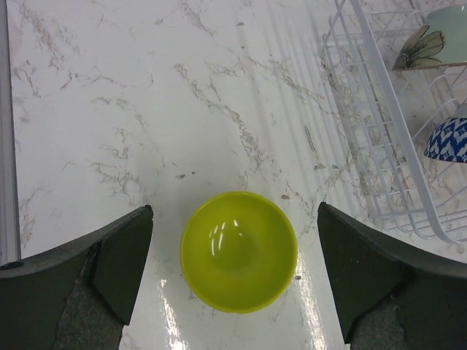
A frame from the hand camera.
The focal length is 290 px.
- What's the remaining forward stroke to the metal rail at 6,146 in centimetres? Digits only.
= 14.3
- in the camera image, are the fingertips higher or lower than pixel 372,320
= higher
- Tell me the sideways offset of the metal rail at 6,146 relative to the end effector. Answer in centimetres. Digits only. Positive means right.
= -25.3
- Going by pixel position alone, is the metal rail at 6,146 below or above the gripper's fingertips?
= above
